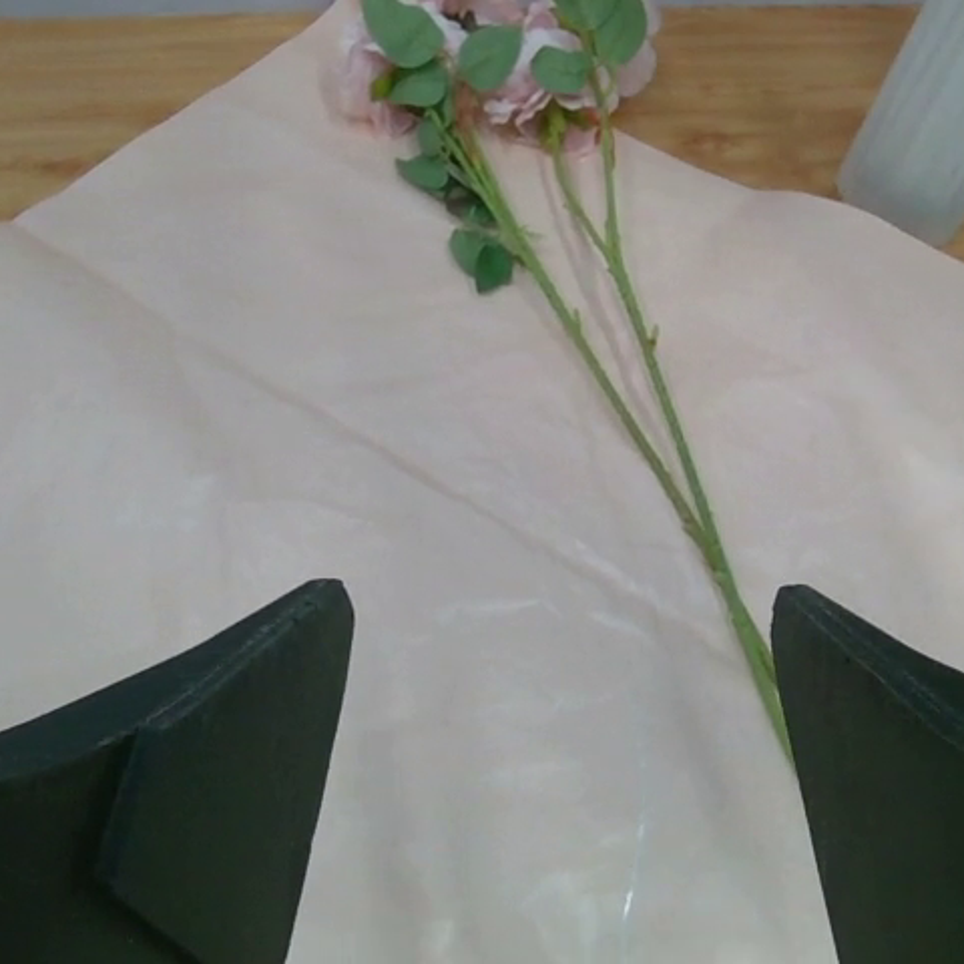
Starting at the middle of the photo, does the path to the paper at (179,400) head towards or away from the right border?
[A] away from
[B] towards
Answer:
A
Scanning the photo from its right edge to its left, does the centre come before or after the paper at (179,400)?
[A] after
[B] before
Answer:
B
